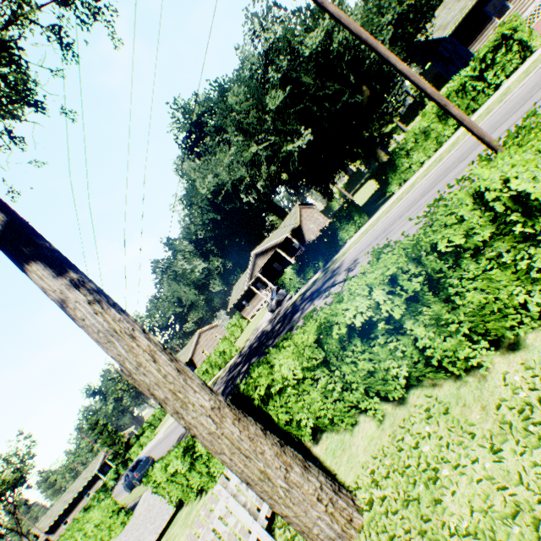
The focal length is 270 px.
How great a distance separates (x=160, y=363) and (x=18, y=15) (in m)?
12.8

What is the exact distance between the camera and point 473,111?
16.4m

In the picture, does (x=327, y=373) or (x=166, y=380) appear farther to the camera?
(x=327, y=373)

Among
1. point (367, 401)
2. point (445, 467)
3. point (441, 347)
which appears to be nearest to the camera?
point (445, 467)

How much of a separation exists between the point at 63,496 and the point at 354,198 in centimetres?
8696

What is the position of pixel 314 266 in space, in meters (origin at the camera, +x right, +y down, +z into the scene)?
(3.80, -0.33, 23.16)

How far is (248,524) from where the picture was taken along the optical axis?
16.3ft

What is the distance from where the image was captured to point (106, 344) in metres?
3.88

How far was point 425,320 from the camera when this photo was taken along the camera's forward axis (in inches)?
156

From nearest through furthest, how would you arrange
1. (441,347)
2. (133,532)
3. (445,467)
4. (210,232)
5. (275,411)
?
(445,467)
(441,347)
(275,411)
(133,532)
(210,232)

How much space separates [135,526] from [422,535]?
59.3 ft

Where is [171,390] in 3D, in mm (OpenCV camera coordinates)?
(-1401, 1687, 3814)

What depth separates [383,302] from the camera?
4.25 metres

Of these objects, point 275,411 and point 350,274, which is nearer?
point 275,411

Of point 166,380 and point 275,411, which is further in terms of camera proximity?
point 275,411

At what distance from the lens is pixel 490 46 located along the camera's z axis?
14.4m

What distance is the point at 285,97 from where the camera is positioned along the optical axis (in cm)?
1581

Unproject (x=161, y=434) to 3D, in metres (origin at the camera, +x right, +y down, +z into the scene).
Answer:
(-16.46, 24.79, 41.00)

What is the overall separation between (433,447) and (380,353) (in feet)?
4.49

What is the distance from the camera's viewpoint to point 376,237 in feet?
48.8

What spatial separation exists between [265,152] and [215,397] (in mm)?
15119

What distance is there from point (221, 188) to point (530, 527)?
50.9m

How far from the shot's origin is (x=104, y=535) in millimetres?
17250
